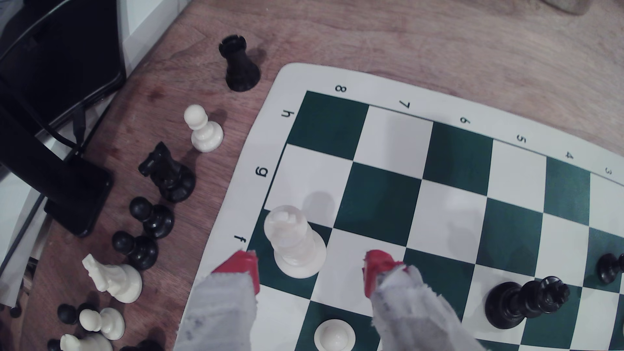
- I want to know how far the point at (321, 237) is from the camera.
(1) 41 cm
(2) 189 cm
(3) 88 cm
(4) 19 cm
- (4) 19 cm
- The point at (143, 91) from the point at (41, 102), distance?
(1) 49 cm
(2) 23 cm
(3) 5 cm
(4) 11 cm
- (4) 11 cm
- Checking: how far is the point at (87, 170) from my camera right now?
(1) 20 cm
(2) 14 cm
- (1) 20 cm
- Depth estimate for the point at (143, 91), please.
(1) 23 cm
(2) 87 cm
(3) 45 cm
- (1) 23 cm
